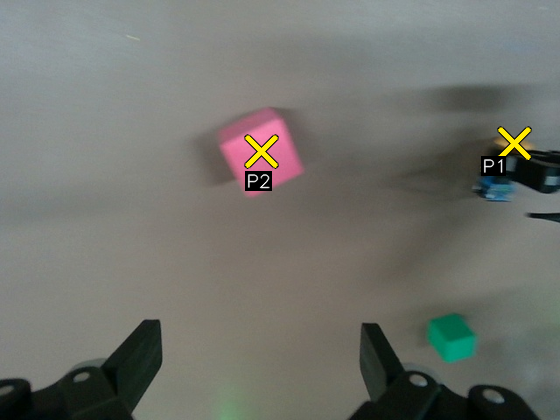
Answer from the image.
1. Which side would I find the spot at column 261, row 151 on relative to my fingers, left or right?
left
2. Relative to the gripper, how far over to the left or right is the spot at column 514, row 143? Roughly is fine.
right 30 centimetres
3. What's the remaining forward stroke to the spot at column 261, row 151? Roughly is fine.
16 centimetres
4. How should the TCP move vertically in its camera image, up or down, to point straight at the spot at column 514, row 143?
up
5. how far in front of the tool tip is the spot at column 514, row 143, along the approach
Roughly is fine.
27 centimetres
